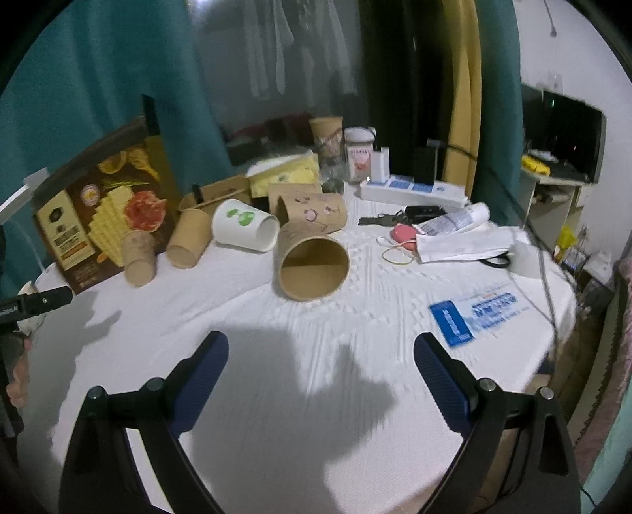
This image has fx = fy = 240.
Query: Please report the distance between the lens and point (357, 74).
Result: ~89.4 centimeters.
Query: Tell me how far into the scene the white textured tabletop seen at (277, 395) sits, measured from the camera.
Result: ~18.2 centimeters.
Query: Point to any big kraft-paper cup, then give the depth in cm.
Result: (312, 263), 30.0 centimeters
